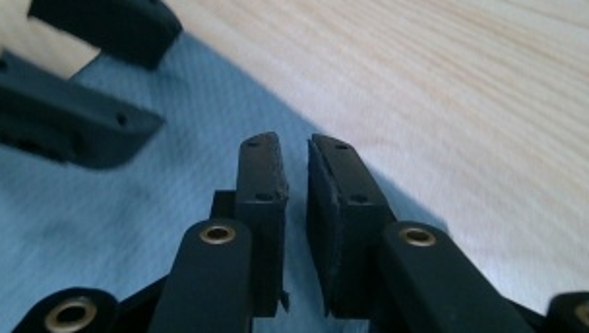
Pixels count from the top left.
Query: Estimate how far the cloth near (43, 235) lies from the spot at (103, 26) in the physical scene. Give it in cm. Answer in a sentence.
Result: The Euclidean distance from the spot at (103, 26) to the cloth near (43, 235) measures 6.7 cm.
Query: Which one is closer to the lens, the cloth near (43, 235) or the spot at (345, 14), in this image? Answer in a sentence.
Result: Looking at the cloth near (43, 235) and the spot at (345, 14), what sits nearer the lens is the cloth near (43, 235).
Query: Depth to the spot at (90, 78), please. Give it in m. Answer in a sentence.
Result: In this image, the depth of the spot at (90, 78) is roughly 0.154 m.
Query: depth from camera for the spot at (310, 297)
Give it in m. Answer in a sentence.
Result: The camera sees the spot at (310, 297) at a depth of 0.105 m.
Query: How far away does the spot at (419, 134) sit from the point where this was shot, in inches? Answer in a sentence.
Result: Relative to the camera, the spot at (419, 134) sits at a depth of 5.4 in.
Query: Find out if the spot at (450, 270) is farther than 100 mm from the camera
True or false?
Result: False.
